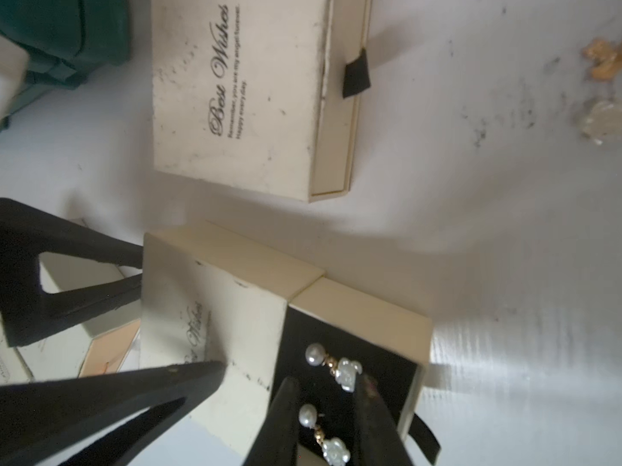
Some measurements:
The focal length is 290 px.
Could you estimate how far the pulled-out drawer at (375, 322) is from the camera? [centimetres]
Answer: Somewhere near 10.7 centimetres.
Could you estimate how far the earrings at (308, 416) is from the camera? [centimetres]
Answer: Somewhere near 10.6 centimetres.
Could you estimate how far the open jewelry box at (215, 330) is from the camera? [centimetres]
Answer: Somewhere near 12.5 centimetres.
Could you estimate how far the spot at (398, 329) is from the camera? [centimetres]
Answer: Somewhere near 10.6 centimetres.
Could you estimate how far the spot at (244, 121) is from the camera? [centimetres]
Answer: Somewhere near 10.1 centimetres.
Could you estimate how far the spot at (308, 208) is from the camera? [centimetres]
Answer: Somewhere near 13.3 centimetres.
